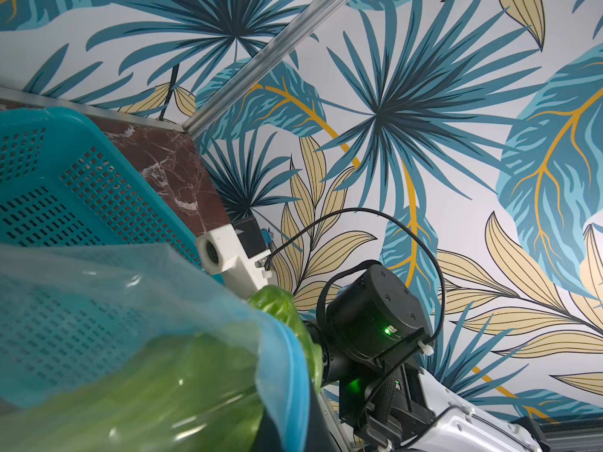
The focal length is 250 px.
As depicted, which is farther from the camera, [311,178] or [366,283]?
[311,178]

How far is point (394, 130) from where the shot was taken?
0.585 m

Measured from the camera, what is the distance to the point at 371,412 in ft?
0.740

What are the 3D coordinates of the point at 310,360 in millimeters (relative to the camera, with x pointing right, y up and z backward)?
(5, -79, -161)

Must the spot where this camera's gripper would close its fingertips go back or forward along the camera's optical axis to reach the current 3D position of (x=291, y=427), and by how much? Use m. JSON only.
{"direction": "back", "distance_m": 0.031}

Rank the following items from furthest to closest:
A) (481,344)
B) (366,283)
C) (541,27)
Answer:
(481,344), (541,27), (366,283)

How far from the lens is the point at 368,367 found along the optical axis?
9.11 inches

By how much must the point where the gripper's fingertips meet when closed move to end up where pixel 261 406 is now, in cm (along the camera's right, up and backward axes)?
(-1.5, -2.9, -2.3)

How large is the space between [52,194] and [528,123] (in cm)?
83.0

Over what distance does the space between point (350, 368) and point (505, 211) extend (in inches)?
20.13

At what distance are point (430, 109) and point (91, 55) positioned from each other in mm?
650

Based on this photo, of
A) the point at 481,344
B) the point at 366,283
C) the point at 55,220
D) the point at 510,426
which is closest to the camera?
the point at 366,283

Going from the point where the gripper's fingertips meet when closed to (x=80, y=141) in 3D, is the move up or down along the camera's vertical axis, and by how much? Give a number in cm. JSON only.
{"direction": "up", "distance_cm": 16.1}

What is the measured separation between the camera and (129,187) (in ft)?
1.230

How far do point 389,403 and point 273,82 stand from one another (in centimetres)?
67.5

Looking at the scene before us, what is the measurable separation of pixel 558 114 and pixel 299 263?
0.609 metres

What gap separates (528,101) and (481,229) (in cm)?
24.3

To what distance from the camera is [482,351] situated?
60.9cm

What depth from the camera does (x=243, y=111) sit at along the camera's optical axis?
27.43 inches

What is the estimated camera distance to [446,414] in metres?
0.252

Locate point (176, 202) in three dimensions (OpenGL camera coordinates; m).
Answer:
(-0.287, 0.051, -0.565)

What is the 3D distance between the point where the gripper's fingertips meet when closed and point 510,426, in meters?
0.366

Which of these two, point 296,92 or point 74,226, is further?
point 296,92

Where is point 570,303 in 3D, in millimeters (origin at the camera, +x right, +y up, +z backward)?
(545, -146, -538)

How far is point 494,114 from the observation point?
1.710 ft

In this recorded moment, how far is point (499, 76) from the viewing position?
509mm

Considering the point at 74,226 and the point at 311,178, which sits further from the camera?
the point at 311,178
